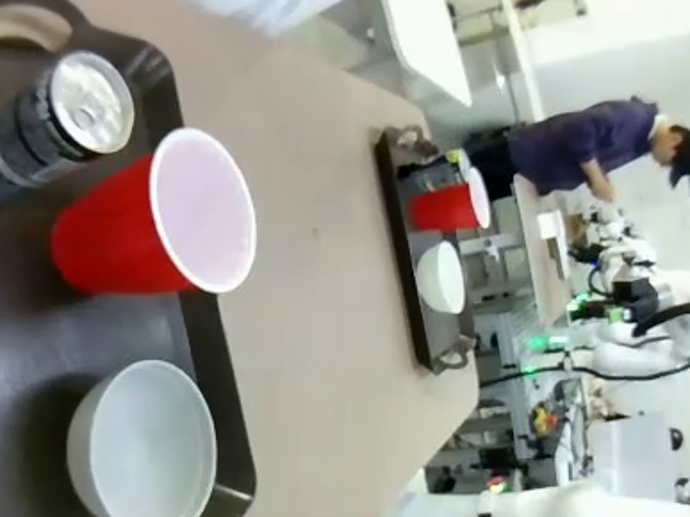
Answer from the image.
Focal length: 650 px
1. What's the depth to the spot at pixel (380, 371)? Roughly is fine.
That's 84 centimetres.
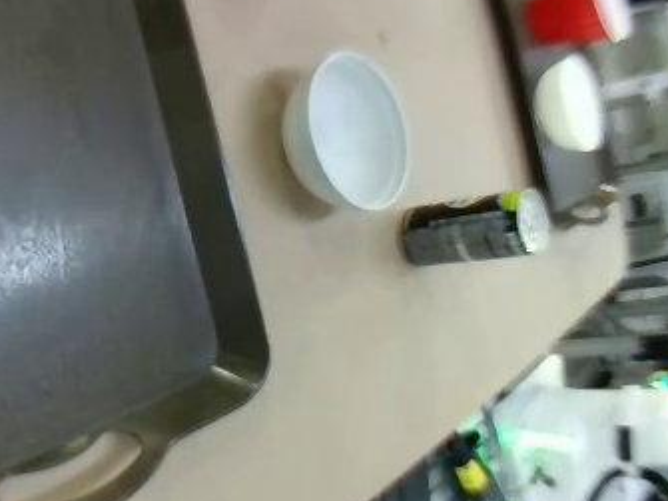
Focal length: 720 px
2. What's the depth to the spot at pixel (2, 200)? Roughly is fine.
That's 33 centimetres.
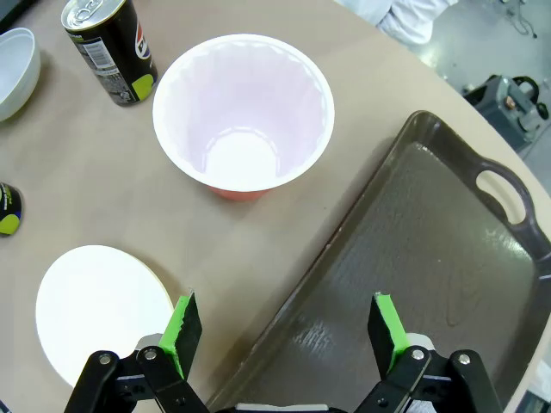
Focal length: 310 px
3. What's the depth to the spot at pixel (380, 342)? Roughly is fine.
That's 12 centimetres.
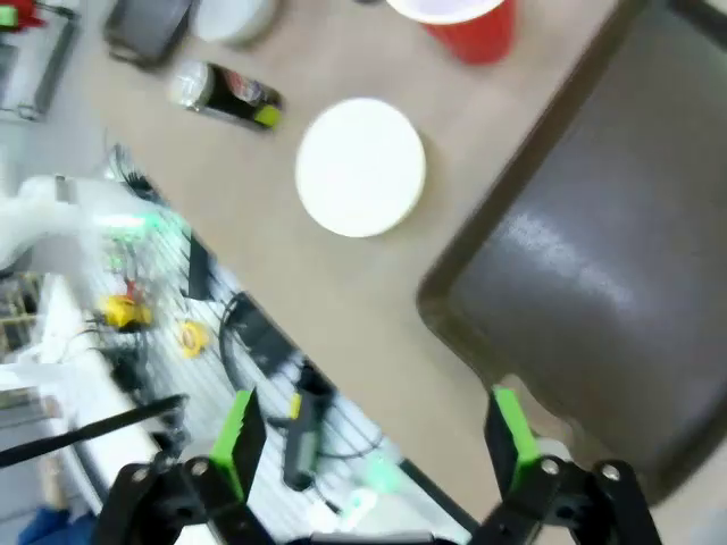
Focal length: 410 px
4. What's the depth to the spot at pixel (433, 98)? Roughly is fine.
That's 34 centimetres.
